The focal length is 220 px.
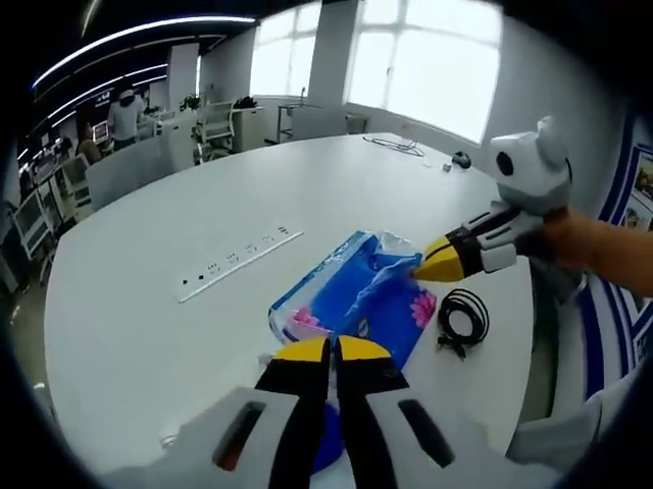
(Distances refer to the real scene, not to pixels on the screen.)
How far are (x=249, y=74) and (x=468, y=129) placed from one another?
4.011 m

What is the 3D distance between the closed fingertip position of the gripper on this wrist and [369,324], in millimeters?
43

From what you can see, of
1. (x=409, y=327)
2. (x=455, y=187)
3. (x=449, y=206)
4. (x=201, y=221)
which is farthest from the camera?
(x=455, y=187)

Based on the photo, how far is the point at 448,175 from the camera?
974 mm

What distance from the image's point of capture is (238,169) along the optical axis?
683mm

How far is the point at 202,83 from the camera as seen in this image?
3687mm

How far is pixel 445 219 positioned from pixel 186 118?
3052 mm

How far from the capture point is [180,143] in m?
1.997

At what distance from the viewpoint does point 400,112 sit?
6.521 ft

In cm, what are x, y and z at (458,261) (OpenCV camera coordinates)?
(10.3, 1.5, 15.4)

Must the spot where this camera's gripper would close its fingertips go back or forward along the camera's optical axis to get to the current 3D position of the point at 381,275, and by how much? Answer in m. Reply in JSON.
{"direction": "forward", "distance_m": 0.045}

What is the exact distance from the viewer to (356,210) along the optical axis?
1.803ft

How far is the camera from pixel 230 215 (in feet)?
1.535

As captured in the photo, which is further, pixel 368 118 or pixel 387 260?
pixel 368 118

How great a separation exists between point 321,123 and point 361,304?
5.147 feet

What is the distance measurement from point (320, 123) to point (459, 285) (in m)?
1.454

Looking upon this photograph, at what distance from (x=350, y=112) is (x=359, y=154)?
179.9 centimetres

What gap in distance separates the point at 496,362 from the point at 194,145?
3.347 meters

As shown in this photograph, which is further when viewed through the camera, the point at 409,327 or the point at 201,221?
the point at 201,221

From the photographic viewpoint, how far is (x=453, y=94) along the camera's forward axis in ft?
4.944

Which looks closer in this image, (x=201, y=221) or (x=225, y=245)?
(x=225, y=245)

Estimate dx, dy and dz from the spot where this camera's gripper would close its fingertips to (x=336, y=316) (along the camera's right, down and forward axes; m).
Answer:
(0.005, 0.001, 0.019)

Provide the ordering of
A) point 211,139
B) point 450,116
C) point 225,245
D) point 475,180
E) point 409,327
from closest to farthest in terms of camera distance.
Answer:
point 409,327, point 225,245, point 475,180, point 450,116, point 211,139

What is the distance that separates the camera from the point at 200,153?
245.7 cm

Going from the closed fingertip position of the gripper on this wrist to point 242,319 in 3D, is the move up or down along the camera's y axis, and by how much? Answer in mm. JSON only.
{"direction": "down", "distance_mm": 62}

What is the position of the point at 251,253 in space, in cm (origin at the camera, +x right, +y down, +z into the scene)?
(-15.3, 2.0, 38.4)

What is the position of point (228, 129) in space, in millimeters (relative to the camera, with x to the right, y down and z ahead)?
(-1465, -1578, 2452)
